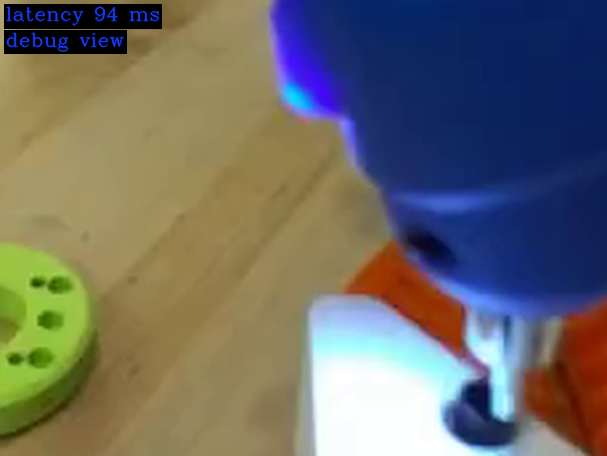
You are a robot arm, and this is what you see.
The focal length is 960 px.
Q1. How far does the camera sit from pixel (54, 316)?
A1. 36.7 centimetres

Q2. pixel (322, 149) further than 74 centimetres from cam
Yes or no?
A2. no

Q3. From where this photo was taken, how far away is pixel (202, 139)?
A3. 49.7 centimetres

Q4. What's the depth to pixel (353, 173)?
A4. 48.7 centimetres

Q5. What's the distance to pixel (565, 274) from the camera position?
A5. 9.0 centimetres

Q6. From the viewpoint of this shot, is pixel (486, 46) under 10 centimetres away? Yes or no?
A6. yes

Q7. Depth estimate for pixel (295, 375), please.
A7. 38.2 centimetres

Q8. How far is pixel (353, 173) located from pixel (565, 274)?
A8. 39.9 centimetres

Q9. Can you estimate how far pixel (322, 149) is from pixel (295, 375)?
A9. 15.5 centimetres

